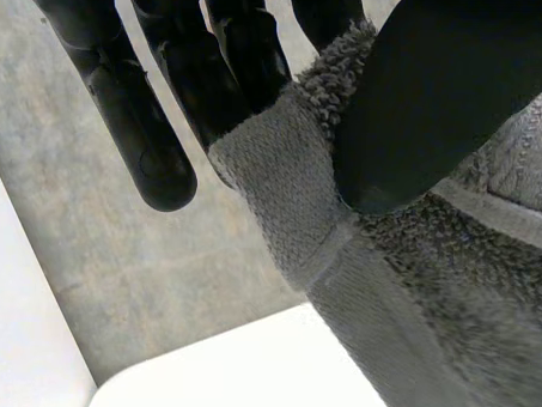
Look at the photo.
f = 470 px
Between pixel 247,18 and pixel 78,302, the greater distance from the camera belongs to pixel 78,302.
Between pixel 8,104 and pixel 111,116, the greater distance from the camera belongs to pixel 8,104.
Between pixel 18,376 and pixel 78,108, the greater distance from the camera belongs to pixel 78,108.
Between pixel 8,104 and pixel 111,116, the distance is 0.575 metres.
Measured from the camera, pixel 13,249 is 0.591 metres away.
